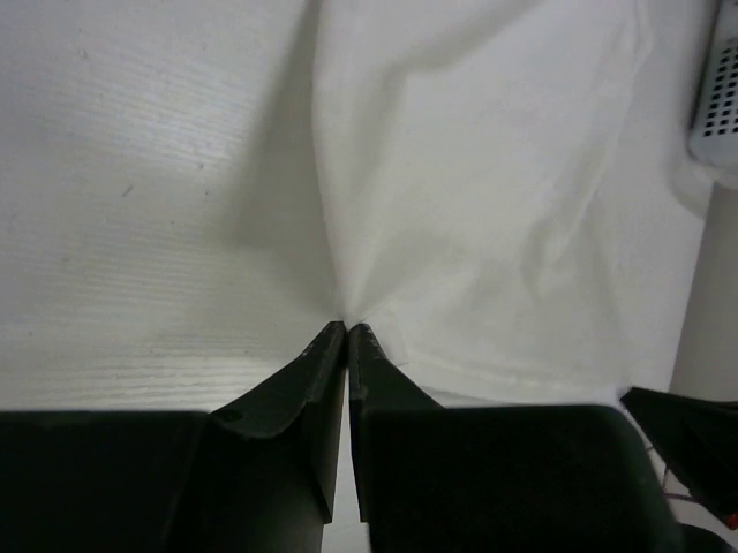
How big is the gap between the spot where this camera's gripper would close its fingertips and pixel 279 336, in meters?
0.074

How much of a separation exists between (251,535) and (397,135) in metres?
0.216

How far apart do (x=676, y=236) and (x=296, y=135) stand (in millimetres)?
567

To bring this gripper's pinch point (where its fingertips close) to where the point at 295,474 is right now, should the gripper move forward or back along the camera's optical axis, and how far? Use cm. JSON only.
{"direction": "back", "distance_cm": 8.2}

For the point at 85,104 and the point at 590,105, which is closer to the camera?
the point at 85,104

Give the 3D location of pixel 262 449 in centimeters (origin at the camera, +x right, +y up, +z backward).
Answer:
(-1.0, -1.8, -4.7)

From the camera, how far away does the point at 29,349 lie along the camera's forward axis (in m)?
0.151

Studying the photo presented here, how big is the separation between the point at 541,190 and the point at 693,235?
0.424 metres

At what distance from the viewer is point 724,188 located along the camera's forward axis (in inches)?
26.01

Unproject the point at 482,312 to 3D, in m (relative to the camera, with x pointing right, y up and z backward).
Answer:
(0.085, -0.021, -0.312)

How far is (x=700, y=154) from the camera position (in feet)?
1.746

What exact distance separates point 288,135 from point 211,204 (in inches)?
1.88

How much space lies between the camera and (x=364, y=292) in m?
0.241

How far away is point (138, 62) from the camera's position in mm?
158

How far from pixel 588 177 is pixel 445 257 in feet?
0.650

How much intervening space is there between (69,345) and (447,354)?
0.212 m

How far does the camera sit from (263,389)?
9.0 cm

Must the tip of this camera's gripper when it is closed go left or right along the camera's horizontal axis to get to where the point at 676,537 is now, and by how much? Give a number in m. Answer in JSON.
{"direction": "right", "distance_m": 0.025}

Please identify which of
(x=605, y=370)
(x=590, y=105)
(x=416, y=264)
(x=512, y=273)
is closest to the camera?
(x=416, y=264)

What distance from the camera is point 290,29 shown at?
19.2 centimetres

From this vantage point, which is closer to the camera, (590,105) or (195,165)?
(195,165)

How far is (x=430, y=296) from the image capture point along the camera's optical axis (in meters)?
0.275

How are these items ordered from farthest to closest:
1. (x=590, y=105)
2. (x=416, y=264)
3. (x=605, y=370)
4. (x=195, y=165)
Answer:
(x=605, y=370)
(x=590, y=105)
(x=416, y=264)
(x=195, y=165)

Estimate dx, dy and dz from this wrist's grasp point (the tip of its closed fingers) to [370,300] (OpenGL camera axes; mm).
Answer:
(10, 7, -95)

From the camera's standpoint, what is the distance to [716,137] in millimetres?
503

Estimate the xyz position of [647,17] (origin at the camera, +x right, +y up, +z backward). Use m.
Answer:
(0.268, 0.247, -0.415)

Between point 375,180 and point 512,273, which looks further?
point 512,273
